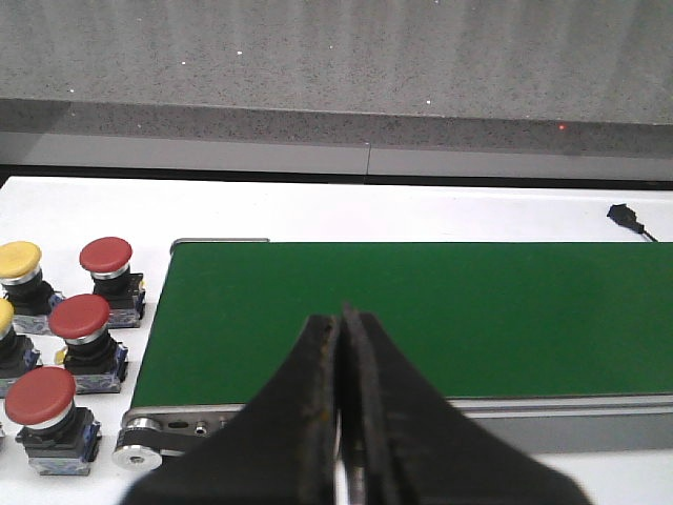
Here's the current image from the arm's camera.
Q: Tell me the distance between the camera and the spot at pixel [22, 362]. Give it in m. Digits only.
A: 0.375
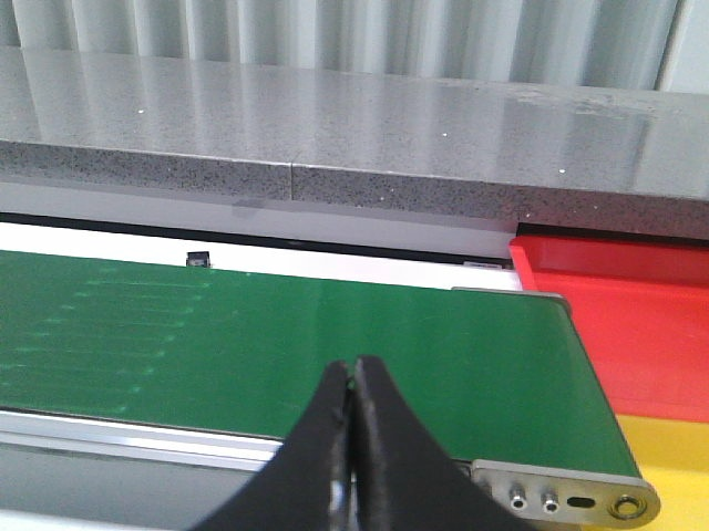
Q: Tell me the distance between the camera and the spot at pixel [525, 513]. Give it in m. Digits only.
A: 0.242
